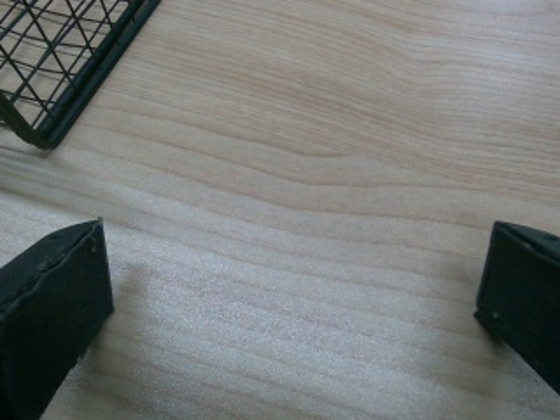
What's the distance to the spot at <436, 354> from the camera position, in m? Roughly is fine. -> Around 0.09 meters
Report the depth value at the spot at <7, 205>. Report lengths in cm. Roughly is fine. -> Around 10 centimeters
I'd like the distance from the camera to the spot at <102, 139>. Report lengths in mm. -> Around 117 millimeters
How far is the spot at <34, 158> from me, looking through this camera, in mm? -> Around 112 millimeters
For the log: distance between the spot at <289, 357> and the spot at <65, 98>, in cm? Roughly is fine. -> Around 10 centimeters
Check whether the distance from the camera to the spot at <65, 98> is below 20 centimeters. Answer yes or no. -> Yes
